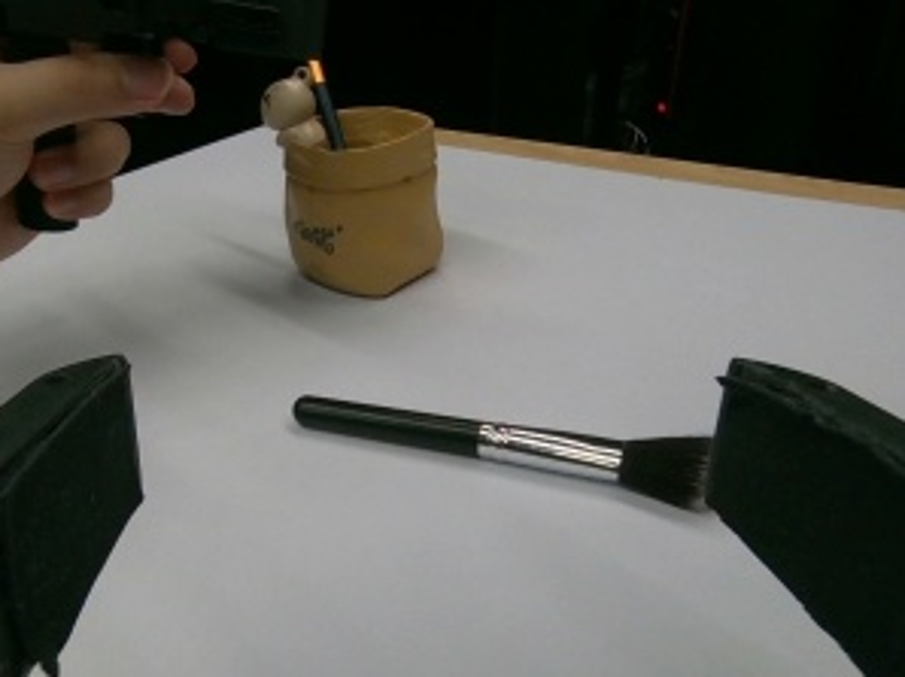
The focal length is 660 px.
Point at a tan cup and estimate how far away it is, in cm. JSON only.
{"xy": [365, 238], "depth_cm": 31.8}
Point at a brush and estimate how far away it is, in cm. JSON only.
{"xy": [657, 466], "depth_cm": 19.7}
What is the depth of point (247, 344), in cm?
31.3
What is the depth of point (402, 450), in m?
0.238
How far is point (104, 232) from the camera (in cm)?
45.9
